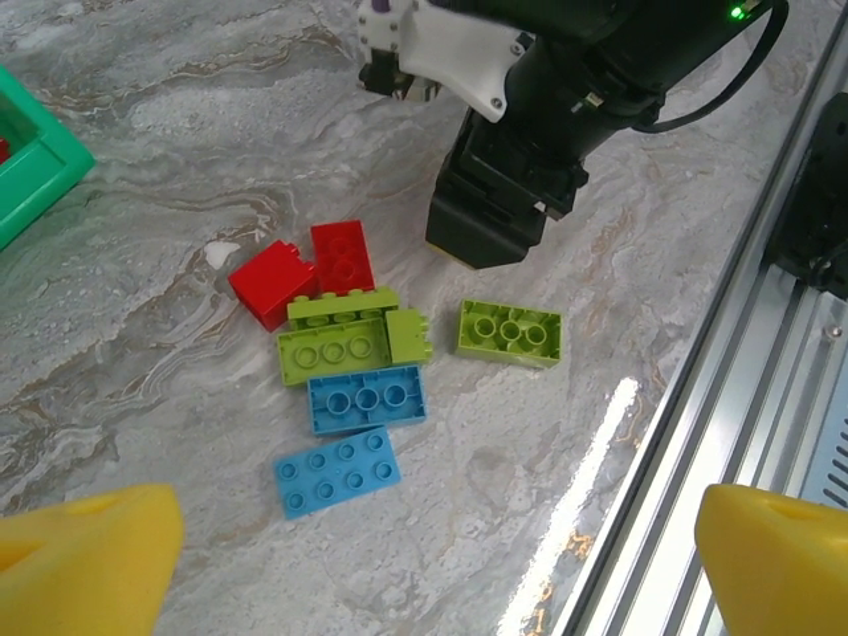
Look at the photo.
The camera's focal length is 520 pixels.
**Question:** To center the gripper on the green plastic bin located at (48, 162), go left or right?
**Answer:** Left.

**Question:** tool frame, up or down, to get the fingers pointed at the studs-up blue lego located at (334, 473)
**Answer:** Down.

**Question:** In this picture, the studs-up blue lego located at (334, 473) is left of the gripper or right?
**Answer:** Left.

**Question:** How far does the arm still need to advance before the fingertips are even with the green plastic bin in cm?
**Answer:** 23.6 cm.

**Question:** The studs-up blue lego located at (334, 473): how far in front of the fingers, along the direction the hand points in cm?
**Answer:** 14.7 cm.

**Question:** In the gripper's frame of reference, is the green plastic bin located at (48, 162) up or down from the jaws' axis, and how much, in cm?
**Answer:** 2.5 cm up.

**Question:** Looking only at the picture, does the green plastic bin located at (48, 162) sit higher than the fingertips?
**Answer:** Yes.

